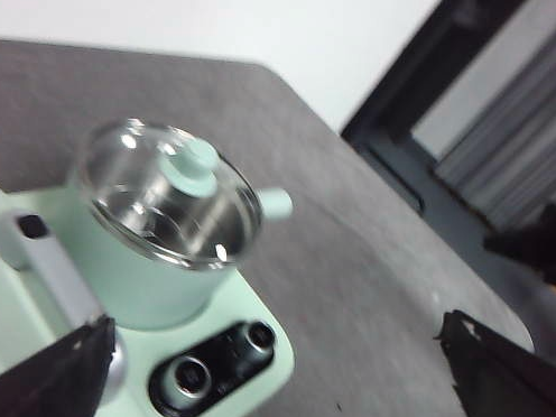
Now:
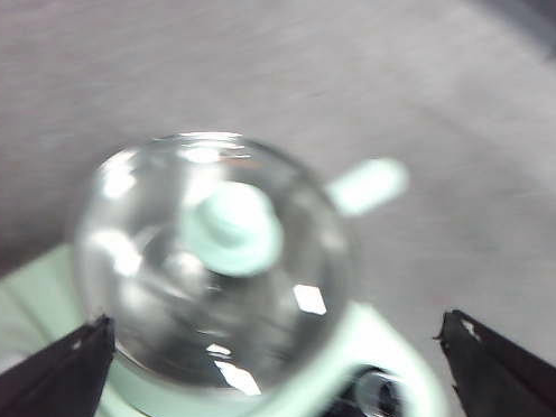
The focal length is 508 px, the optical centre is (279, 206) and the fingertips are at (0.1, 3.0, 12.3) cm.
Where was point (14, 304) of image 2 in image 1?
[9, 206]
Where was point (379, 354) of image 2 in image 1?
[256, 316]
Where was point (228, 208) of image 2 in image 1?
[197, 150]
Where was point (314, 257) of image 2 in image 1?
[233, 215]
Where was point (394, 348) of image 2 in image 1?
[267, 315]
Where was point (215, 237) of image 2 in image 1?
[182, 170]
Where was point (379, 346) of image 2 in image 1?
[257, 311]
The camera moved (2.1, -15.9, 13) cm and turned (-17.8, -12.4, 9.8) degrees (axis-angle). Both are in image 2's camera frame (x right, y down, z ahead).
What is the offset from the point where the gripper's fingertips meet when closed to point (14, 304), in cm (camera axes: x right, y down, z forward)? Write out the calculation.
Same point in image 1: (9, 206)
Lens distortion: small
With the camera's turn undone = (9, 206) rotated by (17.8, 12.4, -9.8) degrees = (121, 86)
Parallax in y = 86 - 304 = -218 px
Pixels from centre = 86 - 206 = -120 px
Depth = (focal length * move down - pixels from centre * move ahead) / parallax = (508 * (-15.9) - (-120) * 13) / (-218) = (-8077.2 - (-1560)) / (-218) = -6517.2 / (-218) = 29.9 cm
Right of the camera = (x - centre x) * depth / focal length = (14 - 279) * 29.9 / 508 = -15.6 cm
Down from the camera = (y - centre y) * depth / focal length = (304 - 206) * 29.9 / 508 = 5.8 cm
Offset = (right, down, depth) - fingertips = (-15.6, 5.8, 29.9) - (0.1, 3.0, 12.3) = (-15.7, 2.8, 17.6) cm
If I closed now, would that point be between the fingertips? no
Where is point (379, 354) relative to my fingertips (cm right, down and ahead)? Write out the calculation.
Same point in image 1: (256, 316)
Lens distortion: small
With the camera's turn undone = (256, 316) rotated by (17.8, 12.4, -9.8) degrees = (372, 150)
Parallax in y = 150 - 354 = -204 px
Pixels from centre = 150 - 206 = -56 px
Depth = (focal length * move down - pixels from centre * move ahead) / parallax = (508 * (-15.9) - (-56) * 13) / (-204) = (-8077.2 - (-728)) / (-204) = -7349.2 / (-204) = 36.0 cm
Right of the camera = (x - centre x) * depth / focal length = (379 - 279) * 36.0 / 508 = 7.1 cm
Down from the camera = (y - centre y) * depth / focal length = (354 - 206) * 36.0 / 508 = 10.5 cm
Offset = (right, down, depth) - fingertips = (7.1, 10.5, 36.0) - (0.1, 3.0, 12.3) = (7.0, 7.5, 23.7) cm
If I closed now, would that point be between the fingertips? no
